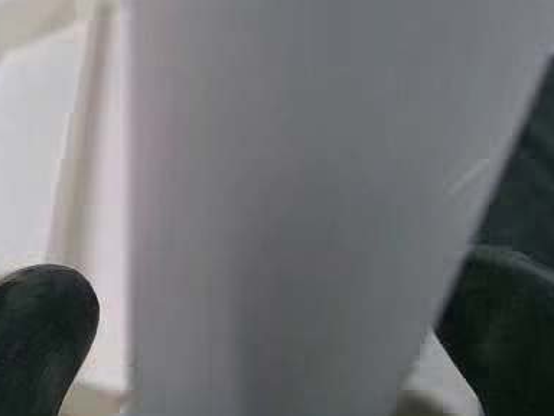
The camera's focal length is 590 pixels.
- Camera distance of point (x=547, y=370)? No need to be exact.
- 7 cm.
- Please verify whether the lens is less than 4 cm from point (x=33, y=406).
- No.
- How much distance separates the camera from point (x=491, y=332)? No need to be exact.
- 8 cm.
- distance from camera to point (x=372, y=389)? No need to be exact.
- 7 cm.
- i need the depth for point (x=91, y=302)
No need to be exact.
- 9 cm.
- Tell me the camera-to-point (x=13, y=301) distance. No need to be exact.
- 7 cm.
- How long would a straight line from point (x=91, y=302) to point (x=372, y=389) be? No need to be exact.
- 5 cm.
